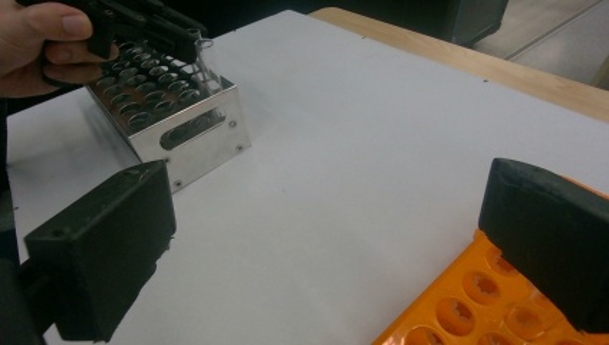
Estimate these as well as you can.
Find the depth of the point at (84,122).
39.6 cm
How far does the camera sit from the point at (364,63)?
43.3 cm
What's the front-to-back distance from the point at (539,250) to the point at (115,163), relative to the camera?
26.6 cm
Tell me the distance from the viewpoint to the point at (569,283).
6.5 cm
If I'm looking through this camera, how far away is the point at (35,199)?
31.1 cm
